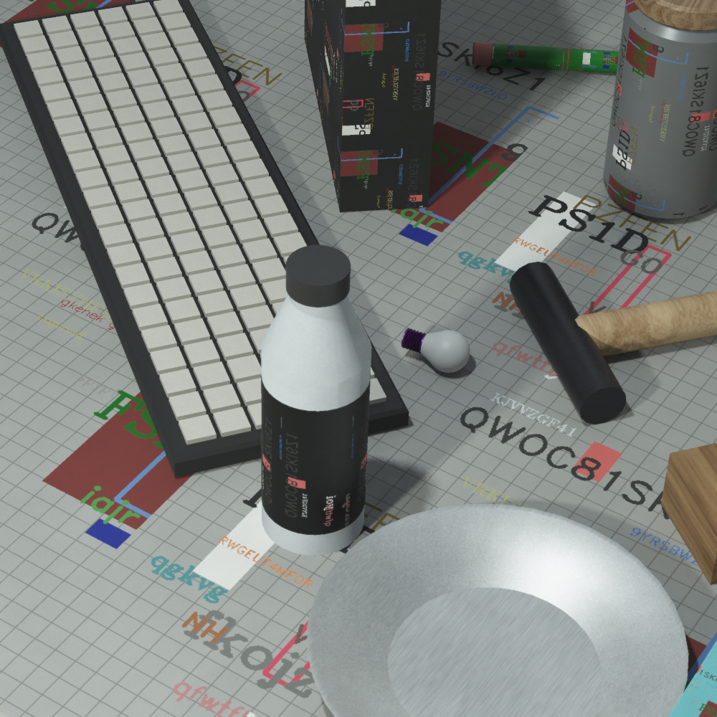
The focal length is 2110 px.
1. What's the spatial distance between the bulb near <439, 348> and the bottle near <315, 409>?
17.4 cm
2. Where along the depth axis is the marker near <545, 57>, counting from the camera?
139.0 cm
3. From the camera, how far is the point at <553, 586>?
104.7 cm
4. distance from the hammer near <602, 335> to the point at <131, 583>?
30.2 cm
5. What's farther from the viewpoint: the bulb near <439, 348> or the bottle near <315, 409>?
The bulb
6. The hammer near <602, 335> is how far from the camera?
116.9 cm
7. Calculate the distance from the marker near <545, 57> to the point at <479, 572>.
45.9 cm
